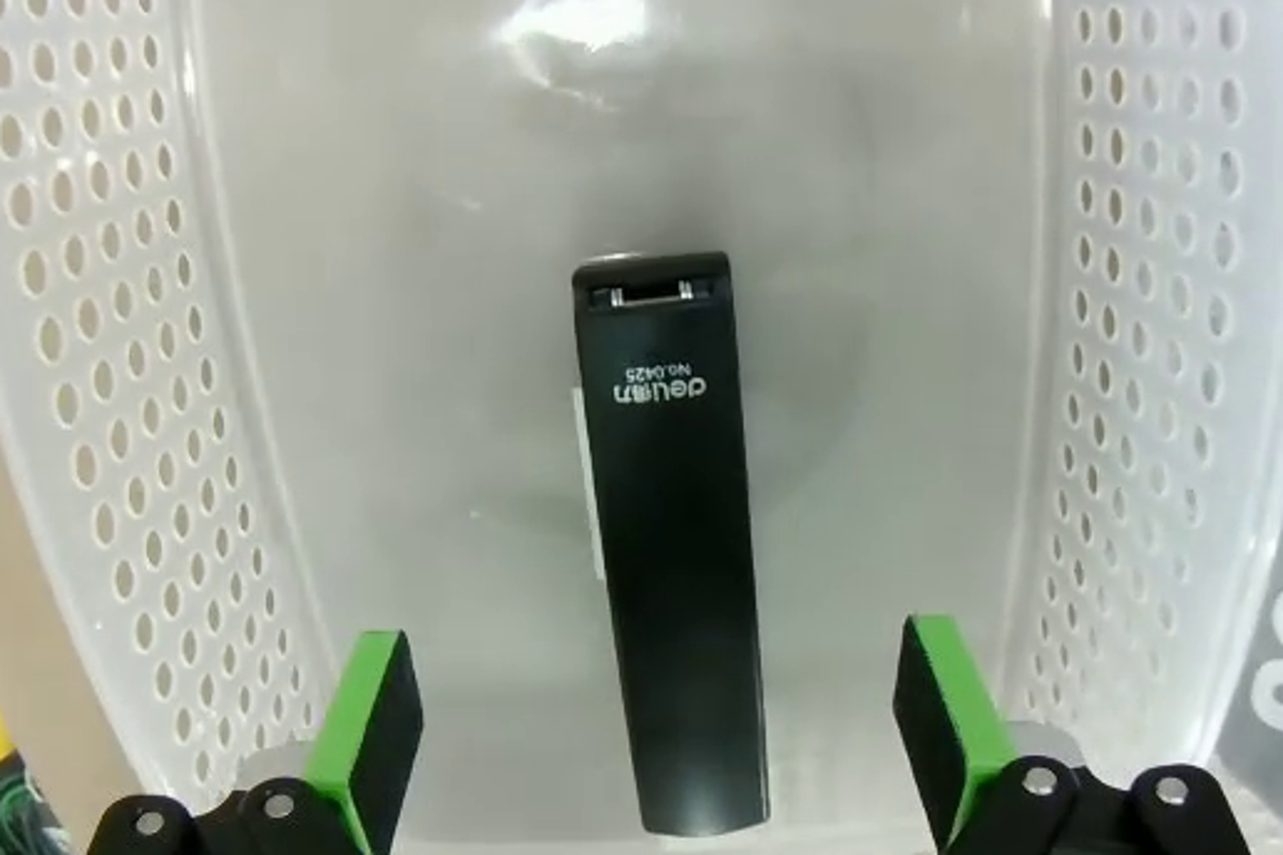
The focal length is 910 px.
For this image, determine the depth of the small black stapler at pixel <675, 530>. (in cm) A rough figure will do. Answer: 16cm
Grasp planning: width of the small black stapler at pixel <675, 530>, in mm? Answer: 28mm
